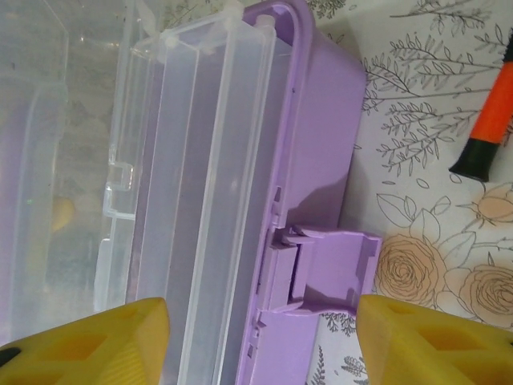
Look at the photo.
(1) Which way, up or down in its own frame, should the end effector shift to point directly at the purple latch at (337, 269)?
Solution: In the gripper's frame, pointing straight at the purple latch at (337, 269) requires the gripper to move down.
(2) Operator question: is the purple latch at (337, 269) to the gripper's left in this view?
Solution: no
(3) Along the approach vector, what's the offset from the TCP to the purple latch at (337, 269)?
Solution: Along the tool axis, the purple latch at (337, 269) sits beyond the tool tip by 50 millimetres.
